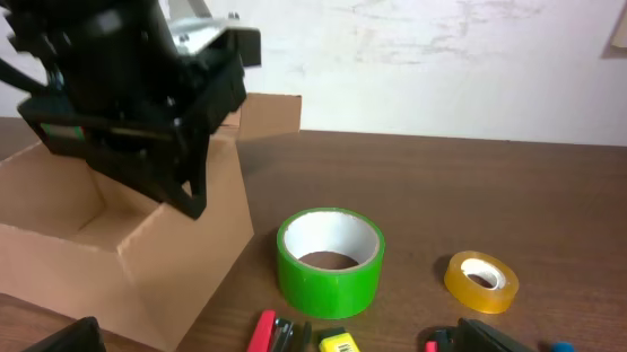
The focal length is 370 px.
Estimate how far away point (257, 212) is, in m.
0.423
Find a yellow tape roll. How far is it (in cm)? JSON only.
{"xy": [471, 264], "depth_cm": 32.5}
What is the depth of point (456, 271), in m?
0.315
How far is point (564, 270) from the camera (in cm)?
33.9
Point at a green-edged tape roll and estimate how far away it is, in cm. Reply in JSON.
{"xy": [331, 293], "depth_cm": 28.0}
